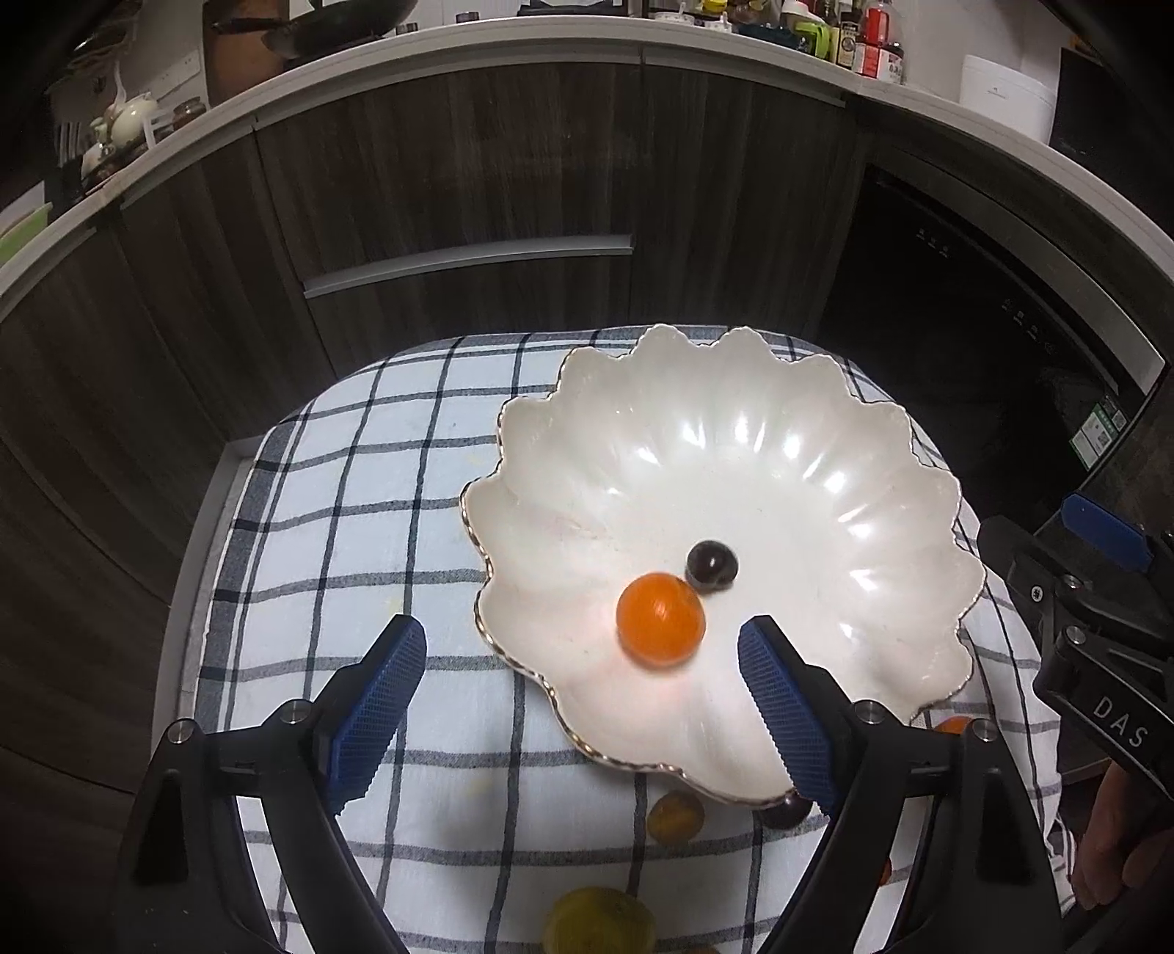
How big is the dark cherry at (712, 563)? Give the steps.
Physical size: about 2.7 cm
Endpoints: (712, 540), (712, 591)
Size in the image = 591 - 540 = 51 px
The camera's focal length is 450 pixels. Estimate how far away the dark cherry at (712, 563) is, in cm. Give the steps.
Distance = focal length * physical size / size in the image = 450 * 2.7 / 51 = 23.8 cm
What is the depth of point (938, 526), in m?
0.21
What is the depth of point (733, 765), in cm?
15.7
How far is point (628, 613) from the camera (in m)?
0.20
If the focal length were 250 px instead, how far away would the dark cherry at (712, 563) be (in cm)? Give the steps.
Distance = focal length * physical size / size in the image = 250 * 2.7 / 51 = 13.2 cm
